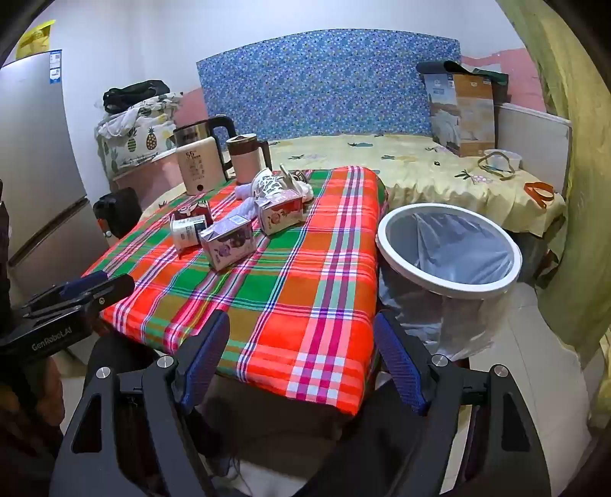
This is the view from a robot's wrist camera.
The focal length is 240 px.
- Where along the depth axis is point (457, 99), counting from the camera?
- 82.2 cm.
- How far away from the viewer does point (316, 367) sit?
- 18.4 cm.
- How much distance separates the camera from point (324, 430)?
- 49.6 cm.
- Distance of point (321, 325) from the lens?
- 22.0 cm.
